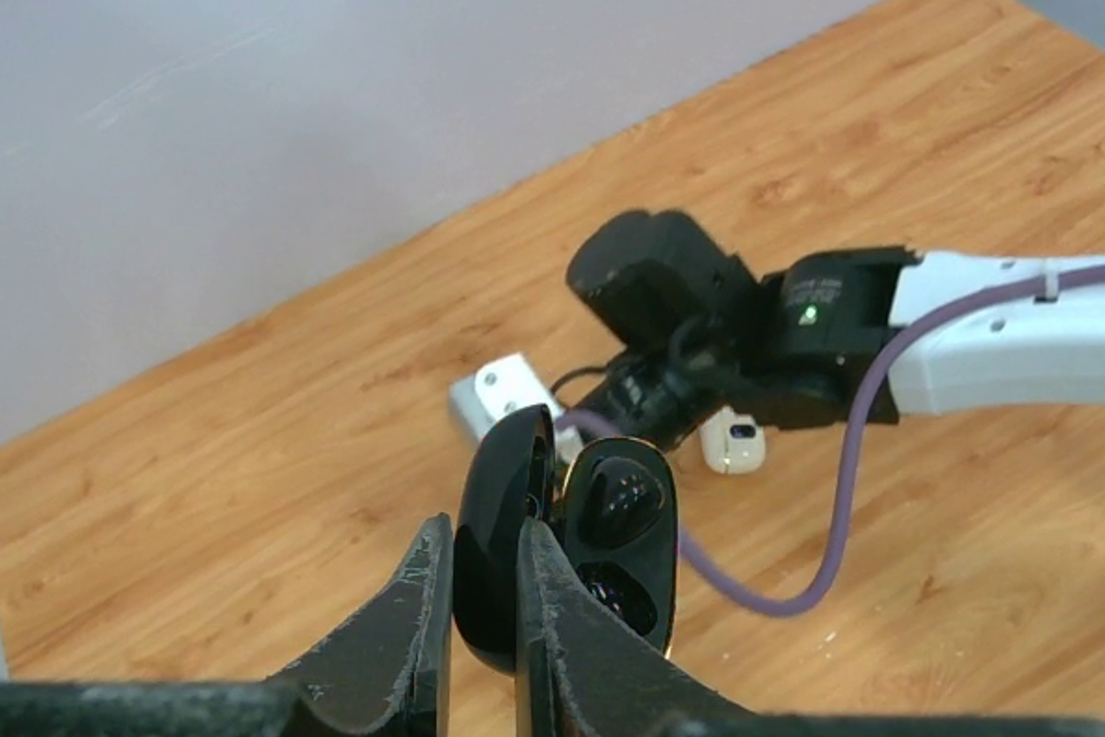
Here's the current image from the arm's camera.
1. Please work out how wide the tiny black earbud at pixel (626, 500) is.
0.014 metres
2. What depth would a depth sensor at the camera report for the tiny black earbud at pixel (626, 500)?
0.154 metres
